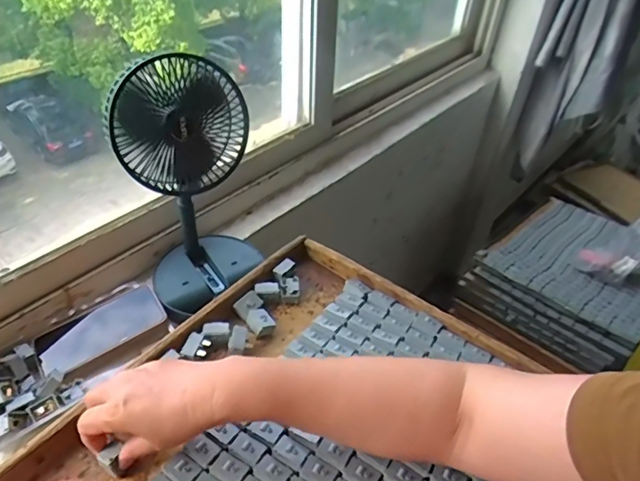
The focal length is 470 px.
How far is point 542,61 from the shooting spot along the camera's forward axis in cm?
115.6

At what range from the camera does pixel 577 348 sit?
3.841 ft

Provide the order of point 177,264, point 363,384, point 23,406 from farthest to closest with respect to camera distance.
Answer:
point 177,264, point 23,406, point 363,384

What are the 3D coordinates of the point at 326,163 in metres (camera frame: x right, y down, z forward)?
(0.014, -0.155, 0.946)

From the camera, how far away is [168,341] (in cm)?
50.7

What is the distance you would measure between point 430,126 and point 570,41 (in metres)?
0.335

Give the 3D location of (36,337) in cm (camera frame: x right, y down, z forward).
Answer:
(-36.5, 12.5, 60.5)

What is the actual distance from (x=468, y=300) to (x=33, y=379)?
1.094 metres

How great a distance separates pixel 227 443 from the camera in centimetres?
43.1

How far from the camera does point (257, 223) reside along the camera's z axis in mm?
824

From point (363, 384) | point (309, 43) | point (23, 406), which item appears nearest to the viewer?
point (363, 384)

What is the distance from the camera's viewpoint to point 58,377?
1.842 feet

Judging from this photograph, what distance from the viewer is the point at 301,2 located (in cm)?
74.3

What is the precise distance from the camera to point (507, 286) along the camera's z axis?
1236 mm

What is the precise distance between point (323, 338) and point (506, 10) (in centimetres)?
110.5

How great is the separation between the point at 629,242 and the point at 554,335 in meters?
0.334

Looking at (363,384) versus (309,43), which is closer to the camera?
(363,384)

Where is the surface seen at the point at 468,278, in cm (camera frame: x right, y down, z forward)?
(41.3, 10.5, 130.9)

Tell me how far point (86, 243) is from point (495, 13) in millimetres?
1175

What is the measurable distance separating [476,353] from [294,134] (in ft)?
1.669

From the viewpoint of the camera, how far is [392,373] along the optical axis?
1.306 feet

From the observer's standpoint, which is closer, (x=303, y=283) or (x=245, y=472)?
(x=245, y=472)

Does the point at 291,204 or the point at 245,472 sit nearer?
the point at 245,472
